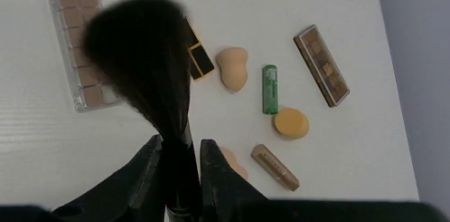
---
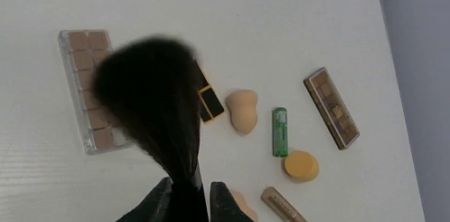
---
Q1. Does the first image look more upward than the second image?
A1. no

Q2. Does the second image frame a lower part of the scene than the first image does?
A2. no

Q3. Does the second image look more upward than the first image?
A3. yes

